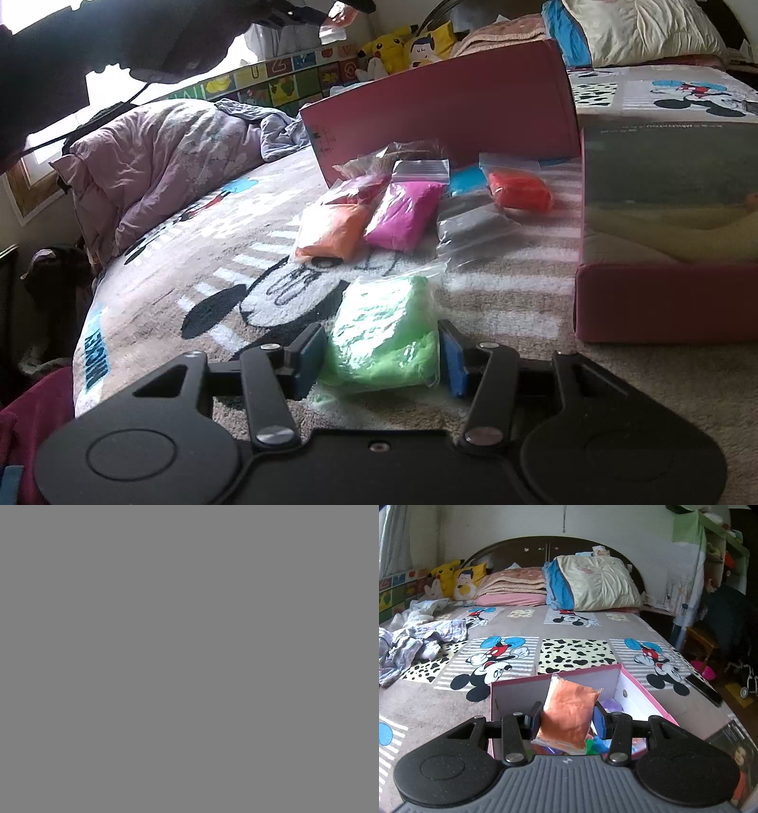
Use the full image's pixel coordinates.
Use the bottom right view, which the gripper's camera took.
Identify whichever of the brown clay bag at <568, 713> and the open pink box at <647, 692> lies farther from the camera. It would be the open pink box.
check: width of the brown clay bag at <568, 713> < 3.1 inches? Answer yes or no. yes
